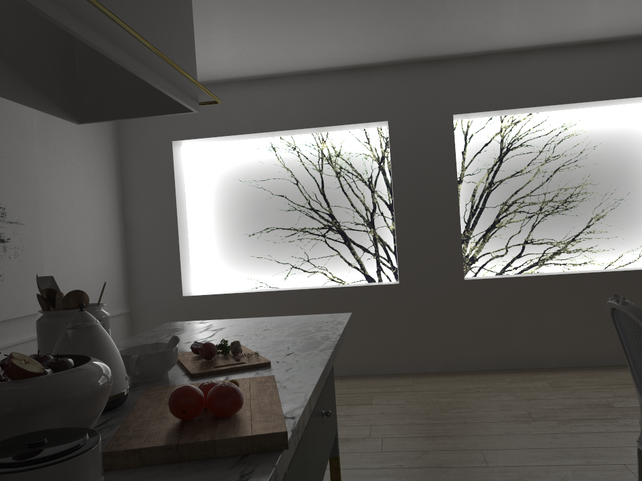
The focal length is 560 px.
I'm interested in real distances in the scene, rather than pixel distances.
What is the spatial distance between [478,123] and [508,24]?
109 centimetres

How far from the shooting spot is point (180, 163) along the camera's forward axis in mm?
4659

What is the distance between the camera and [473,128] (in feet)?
15.1

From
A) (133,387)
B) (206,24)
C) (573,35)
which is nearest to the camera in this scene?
(133,387)

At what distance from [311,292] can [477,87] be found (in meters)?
2.01

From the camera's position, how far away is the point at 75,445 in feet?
2.35

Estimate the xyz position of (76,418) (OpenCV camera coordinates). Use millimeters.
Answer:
(-385, 282, 878)

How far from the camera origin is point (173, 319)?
14.8 ft

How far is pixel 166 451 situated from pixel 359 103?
3.75m

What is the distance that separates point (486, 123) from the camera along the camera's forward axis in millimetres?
4591

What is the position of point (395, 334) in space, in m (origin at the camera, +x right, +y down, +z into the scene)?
(0.57, 0.73, 4.29)

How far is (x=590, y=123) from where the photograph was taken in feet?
14.7

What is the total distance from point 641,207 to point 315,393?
4.12 m

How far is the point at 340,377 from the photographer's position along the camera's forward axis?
168 inches

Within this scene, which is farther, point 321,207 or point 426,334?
point 321,207

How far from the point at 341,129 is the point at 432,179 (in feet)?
2.79

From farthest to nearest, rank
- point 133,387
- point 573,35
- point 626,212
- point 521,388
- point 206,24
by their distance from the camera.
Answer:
1. point 626,212
2. point 573,35
3. point 521,388
4. point 206,24
5. point 133,387

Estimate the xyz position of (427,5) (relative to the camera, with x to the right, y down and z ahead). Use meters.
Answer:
(0.61, -1.36, 3.21)

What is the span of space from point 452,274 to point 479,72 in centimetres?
154

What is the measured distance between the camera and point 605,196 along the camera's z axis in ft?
14.7

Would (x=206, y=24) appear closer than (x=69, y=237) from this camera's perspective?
Yes

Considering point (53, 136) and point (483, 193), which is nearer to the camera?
point (53, 136)

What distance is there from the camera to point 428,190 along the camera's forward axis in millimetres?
4249
